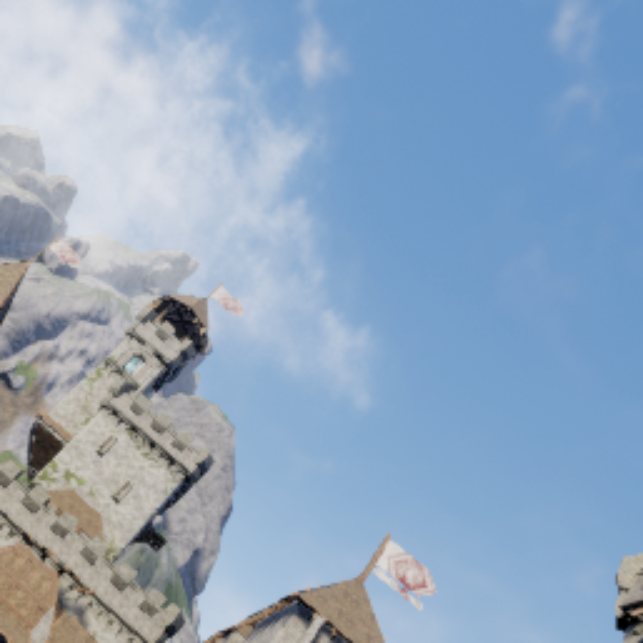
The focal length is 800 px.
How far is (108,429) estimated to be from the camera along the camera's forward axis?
6967 cm

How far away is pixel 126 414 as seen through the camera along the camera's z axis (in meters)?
70.8

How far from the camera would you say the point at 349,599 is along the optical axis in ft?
147

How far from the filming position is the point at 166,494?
6897 centimetres

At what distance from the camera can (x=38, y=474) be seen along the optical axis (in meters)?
64.6
